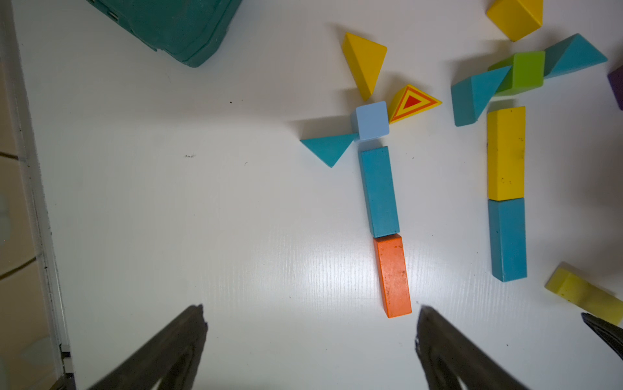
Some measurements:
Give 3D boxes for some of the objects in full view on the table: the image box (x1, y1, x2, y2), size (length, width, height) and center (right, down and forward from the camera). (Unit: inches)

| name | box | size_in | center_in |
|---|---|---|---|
| yellow triangular block | [342, 32, 387, 101] | [2.2, 1.2, 1.1] | [2.2, -4.8, 8.5] |
| blue rectangular block | [351, 101, 389, 141] | [1.3, 1.2, 1.2] | [2.3, -2.7, 8.8] |
| blue triangular block | [451, 66, 511, 126] | [2.3, 1.3, 1.1] | [6.3, -3.8, 8.7] |

